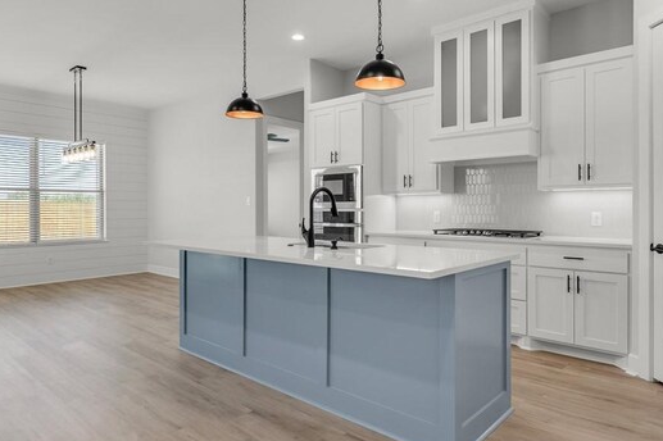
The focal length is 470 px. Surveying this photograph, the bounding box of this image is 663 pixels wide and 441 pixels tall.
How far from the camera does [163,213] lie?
791 centimetres

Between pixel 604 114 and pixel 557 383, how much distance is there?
206 centimetres

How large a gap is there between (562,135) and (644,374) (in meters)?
1.87

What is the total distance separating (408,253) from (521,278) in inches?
64.6

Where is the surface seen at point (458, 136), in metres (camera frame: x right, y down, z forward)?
(1.16, -0.77, 4.28)

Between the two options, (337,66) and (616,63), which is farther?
(337,66)

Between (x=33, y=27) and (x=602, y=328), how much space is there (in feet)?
18.3

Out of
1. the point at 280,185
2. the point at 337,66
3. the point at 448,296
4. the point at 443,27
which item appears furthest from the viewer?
the point at 280,185

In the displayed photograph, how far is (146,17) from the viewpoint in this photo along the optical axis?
13.8ft

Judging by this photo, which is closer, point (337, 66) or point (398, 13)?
point (398, 13)

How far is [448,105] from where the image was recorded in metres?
4.36

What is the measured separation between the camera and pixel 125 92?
6907mm

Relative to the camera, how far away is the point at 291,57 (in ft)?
17.6

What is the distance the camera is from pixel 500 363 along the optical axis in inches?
101

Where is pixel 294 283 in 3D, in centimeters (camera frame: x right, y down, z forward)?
(-23, 39, 285)

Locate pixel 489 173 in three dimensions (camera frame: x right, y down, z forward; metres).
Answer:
(1.56, -0.46, 4.64)

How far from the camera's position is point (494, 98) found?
406 cm

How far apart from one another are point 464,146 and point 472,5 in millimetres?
1199

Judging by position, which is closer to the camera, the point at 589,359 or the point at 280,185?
the point at 589,359

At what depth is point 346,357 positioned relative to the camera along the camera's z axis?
2564 mm

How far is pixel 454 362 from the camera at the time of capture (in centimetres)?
214

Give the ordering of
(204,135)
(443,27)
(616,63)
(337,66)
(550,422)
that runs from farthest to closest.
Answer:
(204,135), (337,66), (443,27), (616,63), (550,422)

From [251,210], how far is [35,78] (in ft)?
11.0
